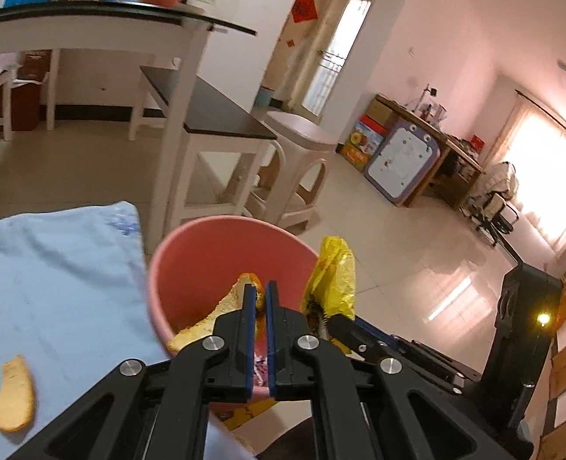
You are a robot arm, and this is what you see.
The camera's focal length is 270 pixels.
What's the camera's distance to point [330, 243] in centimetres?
Around 22.1 cm.

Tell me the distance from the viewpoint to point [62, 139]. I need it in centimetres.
Looks like 106.4 cm.

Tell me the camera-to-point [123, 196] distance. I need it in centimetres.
Approximately 100.2 cm.

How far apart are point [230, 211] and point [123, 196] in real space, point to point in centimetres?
Best guess: 48.8 cm.

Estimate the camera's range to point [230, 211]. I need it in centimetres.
It's roughly 102.1 cm from the lens.

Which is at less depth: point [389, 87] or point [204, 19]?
That would be point [204, 19].

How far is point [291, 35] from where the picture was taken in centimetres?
About 260.1 cm.

